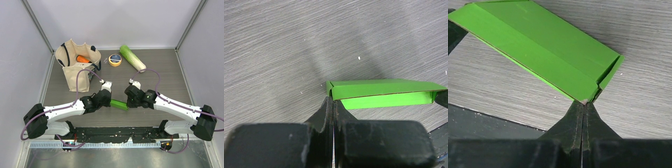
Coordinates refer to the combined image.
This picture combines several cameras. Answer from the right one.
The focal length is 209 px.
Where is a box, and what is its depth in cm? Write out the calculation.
Pixel: (543, 49)
Endpoints: (473, 2), (607, 83)
Apparent size = √((607 − 473)² + (83 − 2)²) = 157 px
Real size ≈ 12.6 cm
Depth = focal length × real size / apparent size = 209 × 12.6 / 157 = 16.8 cm
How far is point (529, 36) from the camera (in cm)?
16.4
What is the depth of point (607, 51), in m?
0.208
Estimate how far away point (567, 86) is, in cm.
14.1
